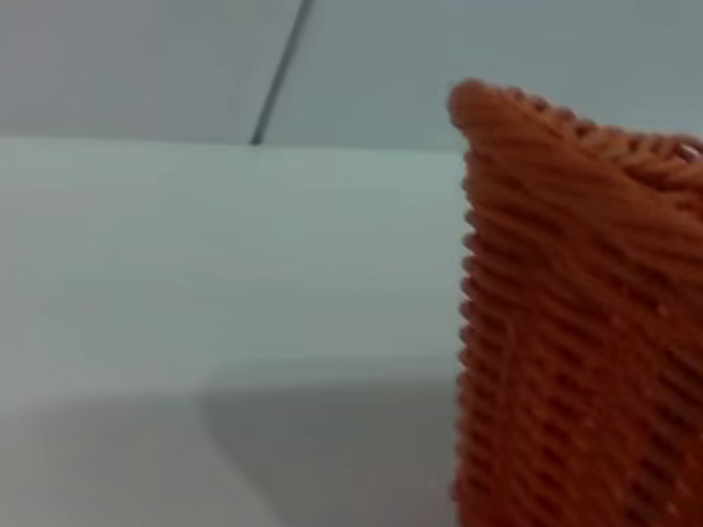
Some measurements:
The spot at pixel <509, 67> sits 63 centimetres from the camera.
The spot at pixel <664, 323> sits 27 centimetres from the camera.
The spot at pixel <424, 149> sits 64 centimetres from the camera.
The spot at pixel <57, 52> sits 49 centimetres from the camera.
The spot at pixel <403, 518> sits 37 centimetres from the camera.
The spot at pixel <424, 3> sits 58 centimetres from the camera.
